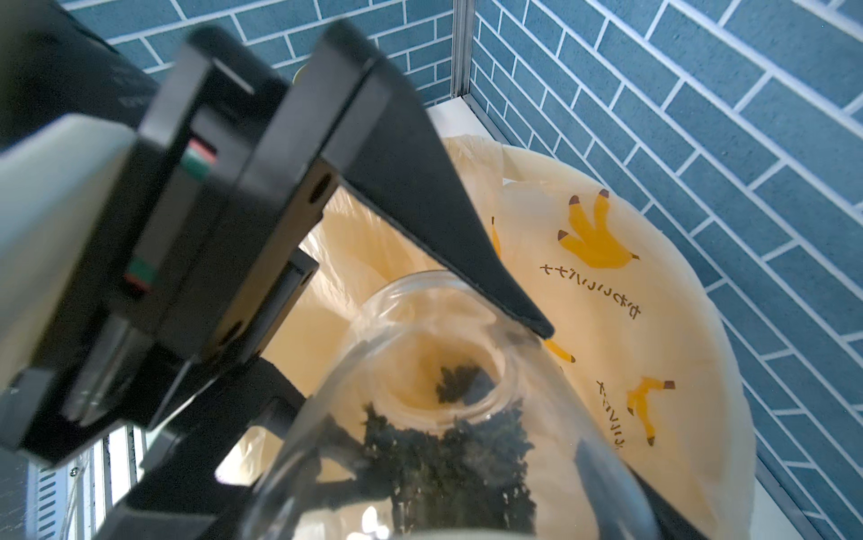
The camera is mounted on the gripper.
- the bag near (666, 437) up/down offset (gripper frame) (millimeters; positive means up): -67
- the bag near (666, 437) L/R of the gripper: right
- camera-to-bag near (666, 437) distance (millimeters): 176
